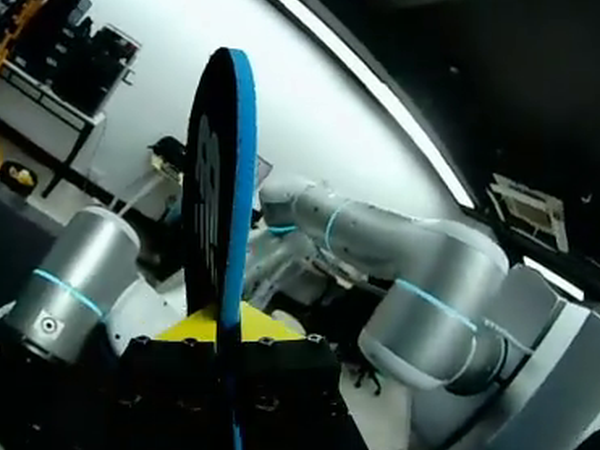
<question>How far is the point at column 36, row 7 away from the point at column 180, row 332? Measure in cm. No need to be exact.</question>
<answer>About 251cm, straight-line.</answer>
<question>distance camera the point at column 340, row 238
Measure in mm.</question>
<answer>504mm from the camera.</answer>
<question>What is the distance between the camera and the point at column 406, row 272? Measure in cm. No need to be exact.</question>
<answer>Somewhere near 38cm.</answer>
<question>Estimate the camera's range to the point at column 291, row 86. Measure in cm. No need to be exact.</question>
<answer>Close to 310cm.</answer>
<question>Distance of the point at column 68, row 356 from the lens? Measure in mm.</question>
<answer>Maybe 286mm.</answer>
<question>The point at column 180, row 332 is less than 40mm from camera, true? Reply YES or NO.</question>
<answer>NO</answer>
